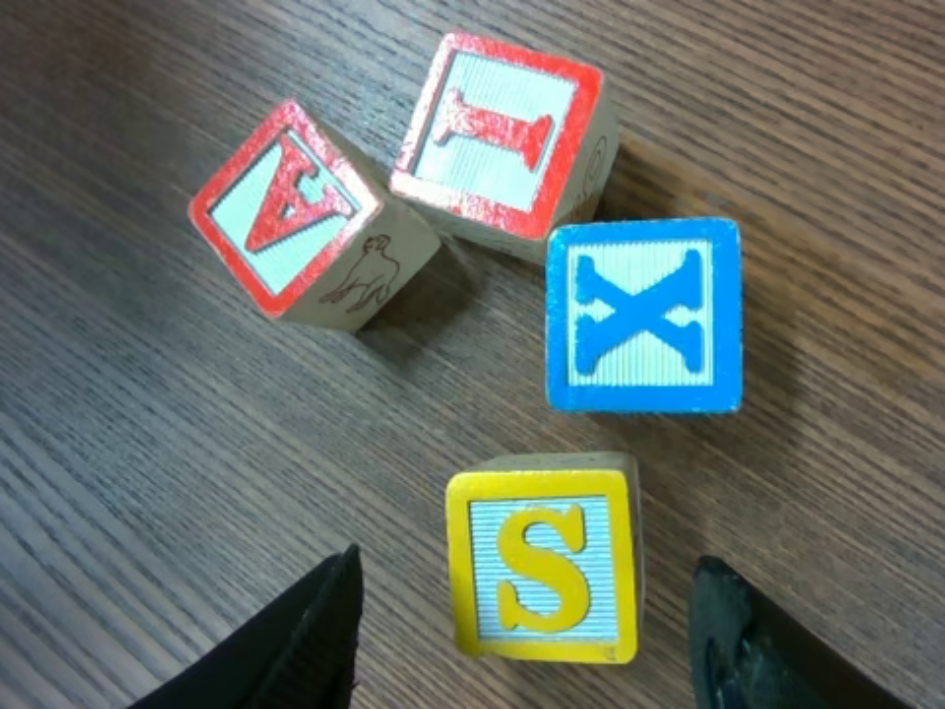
[request] How far into the scene is the small wooden cube at (546, 572), counting from the camera?
(A) 100 mm (B) 31 mm (C) 56 mm (D) 180 mm
[reply] A
